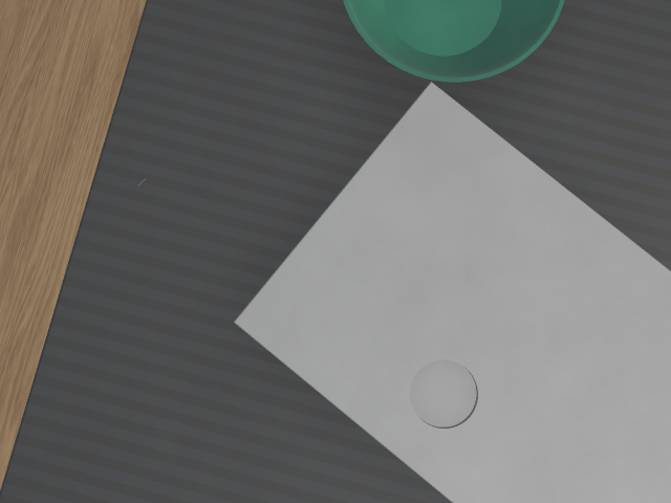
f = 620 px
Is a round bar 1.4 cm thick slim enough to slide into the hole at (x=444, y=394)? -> yep
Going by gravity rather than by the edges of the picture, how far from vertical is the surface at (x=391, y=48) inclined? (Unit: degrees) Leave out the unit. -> 39
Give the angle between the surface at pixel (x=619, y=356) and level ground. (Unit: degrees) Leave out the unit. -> 0
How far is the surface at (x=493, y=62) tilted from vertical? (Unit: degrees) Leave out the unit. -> 36
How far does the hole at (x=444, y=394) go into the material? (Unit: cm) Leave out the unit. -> 0.3
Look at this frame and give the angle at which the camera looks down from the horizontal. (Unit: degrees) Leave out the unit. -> 86
